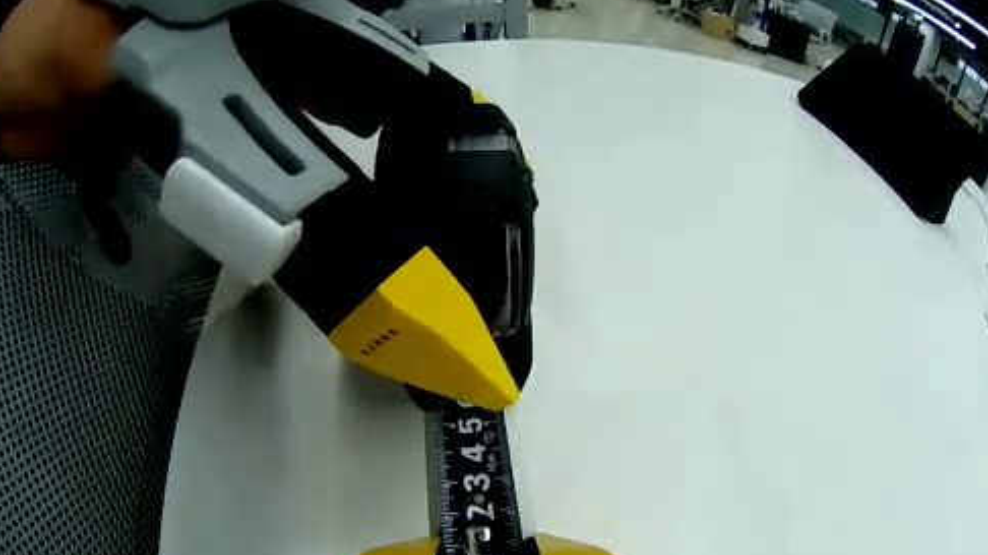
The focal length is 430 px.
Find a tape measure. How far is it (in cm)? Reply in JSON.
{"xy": [468, 456], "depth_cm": 13.3}
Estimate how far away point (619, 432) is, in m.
0.146
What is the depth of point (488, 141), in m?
0.112
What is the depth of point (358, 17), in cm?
12.5
